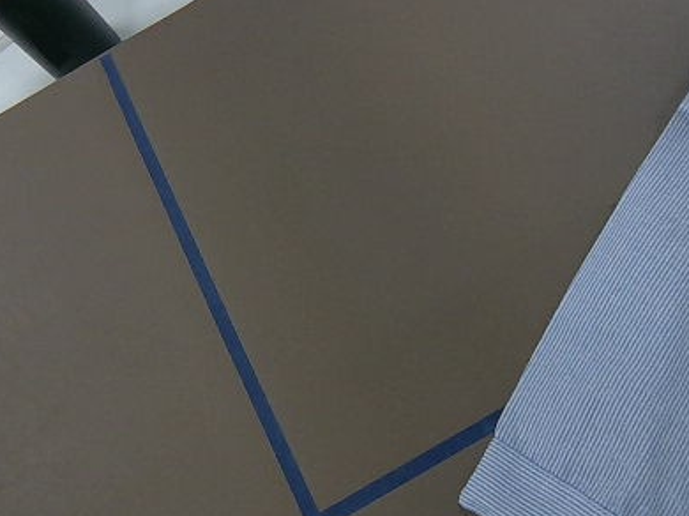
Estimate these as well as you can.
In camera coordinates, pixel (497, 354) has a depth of 20 inches.
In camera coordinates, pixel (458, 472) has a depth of 19 inches.
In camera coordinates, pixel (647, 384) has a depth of 19 inches.
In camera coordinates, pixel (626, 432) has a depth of 18 inches.
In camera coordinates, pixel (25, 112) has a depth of 26 inches.
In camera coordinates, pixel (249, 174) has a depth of 23 inches.
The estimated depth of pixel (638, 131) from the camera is 21 inches.
